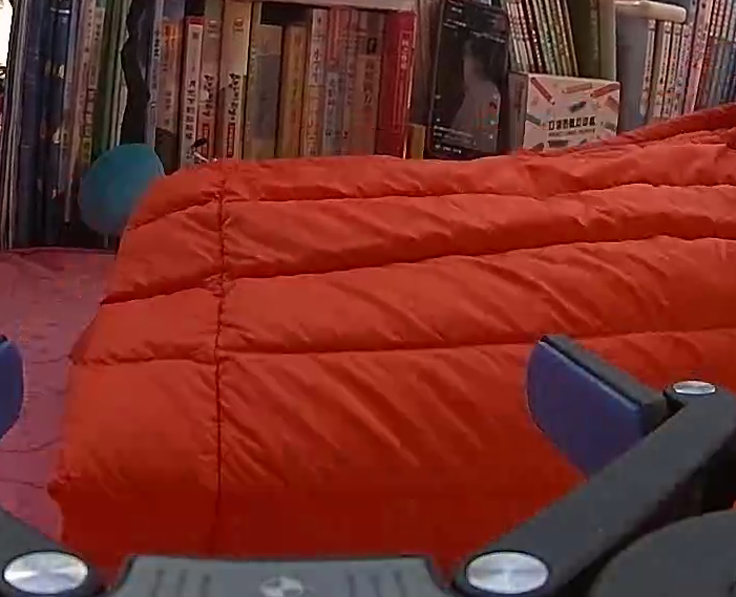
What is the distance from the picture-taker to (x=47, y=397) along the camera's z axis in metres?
0.386

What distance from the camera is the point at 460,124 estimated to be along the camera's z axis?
706 millimetres

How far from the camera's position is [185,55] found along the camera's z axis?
0.621 m

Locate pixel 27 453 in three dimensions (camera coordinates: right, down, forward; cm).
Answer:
(-15.2, 7.6, 33.2)

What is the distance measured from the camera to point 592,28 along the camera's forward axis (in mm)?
772

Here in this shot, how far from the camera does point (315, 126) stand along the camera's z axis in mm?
689

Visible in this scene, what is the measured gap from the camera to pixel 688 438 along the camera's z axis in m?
0.088

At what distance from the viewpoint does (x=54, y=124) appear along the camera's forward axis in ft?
1.876

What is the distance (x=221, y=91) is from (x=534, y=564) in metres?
0.628

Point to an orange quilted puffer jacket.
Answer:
(492,304)

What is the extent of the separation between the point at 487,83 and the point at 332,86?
0.151m

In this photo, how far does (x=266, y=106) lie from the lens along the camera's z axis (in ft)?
2.224

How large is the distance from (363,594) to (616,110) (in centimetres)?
75.1

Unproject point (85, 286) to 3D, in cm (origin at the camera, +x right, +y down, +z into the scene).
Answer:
(-20.7, -0.5, 55.3)
